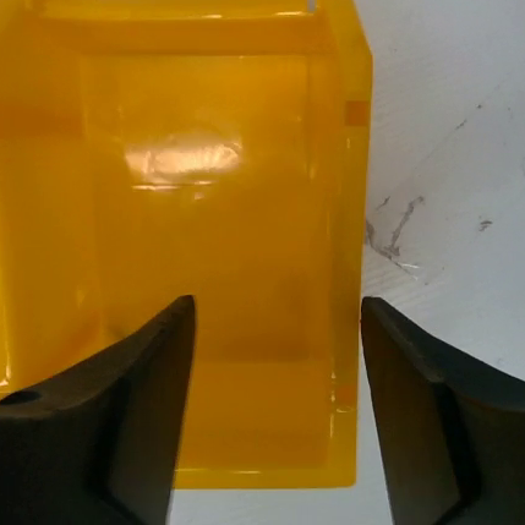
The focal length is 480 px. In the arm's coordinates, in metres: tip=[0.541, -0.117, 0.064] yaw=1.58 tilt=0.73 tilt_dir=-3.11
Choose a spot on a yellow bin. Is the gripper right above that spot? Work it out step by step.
Yellow bin: at (159, 127)
Going straight down, the gripper lands at: (286, 264)
Gap right in the image ≈ -0.050 m
Gap up in the image ≈ 0.054 m
Image right, in the arm's axes = (cos(yaw), sin(yaw)) = (cos(1.58), sin(1.58)) = (-0.009, 1.000)
Image up, in the arm's axes = (-sin(yaw), cos(yaw)) = (-1.000, -0.009)
Move = gap right × image right + gap up × image up = -0.050 × (-0.009, 1.000) + 0.054 × (-1.000, -0.009) = (-0.054, -0.050) m
Target = tip + move = (0.541, -0.117) + (-0.054, -0.050) = (0.487, -0.167) m
Length of the move = √((-0.054)² + (-0.050)²) = 0.074 m
Lined up (within 0.02 m)? 0.074 ≥ 0.02, so no
